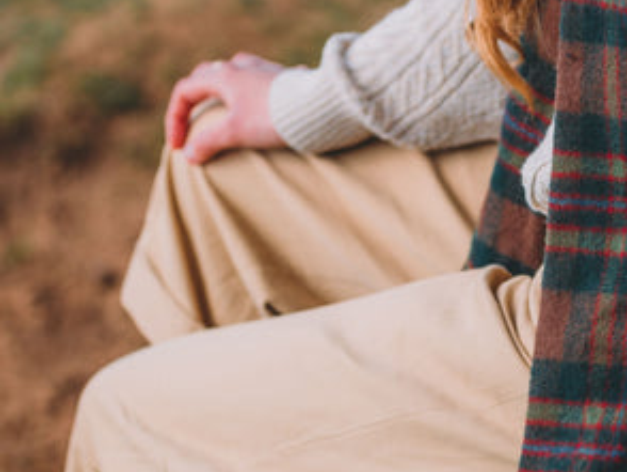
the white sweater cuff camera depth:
6 feet.
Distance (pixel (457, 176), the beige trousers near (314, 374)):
1 foot.
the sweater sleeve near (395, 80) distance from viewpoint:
6 feet.
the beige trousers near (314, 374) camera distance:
5 feet.
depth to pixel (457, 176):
6 feet.
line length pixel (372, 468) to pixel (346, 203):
1 foot.
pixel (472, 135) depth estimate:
6 feet.
